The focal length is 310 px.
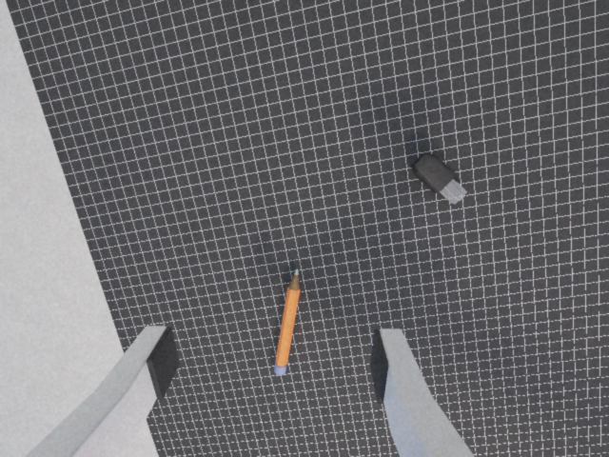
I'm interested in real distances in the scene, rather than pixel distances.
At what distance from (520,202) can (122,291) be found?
1.054 feet

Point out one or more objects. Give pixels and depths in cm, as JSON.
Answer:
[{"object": "plug", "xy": [438, 177], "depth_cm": 21.2}, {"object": "pencil", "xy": [287, 326], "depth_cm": 24.8}]

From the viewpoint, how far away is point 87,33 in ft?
0.732

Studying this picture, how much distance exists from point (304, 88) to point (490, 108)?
0.128 metres

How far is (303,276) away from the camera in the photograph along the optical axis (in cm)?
24.8

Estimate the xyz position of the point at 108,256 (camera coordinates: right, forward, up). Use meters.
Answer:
(-0.163, 0.258, -0.023)

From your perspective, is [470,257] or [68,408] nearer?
[470,257]

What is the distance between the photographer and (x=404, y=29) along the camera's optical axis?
0.679 feet

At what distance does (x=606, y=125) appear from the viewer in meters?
0.209

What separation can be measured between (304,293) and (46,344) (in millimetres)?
1224

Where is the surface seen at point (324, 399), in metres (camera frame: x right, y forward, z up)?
(0.017, 0.270, -0.149)

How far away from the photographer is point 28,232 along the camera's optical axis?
0.965 metres

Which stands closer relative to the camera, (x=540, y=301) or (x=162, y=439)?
(x=540, y=301)

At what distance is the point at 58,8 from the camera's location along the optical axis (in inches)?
8.71

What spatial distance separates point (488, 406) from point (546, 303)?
9.9 centimetres

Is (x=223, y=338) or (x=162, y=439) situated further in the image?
(x=162, y=439)

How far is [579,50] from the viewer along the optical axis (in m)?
0.202

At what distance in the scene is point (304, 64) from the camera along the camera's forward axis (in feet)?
0.709
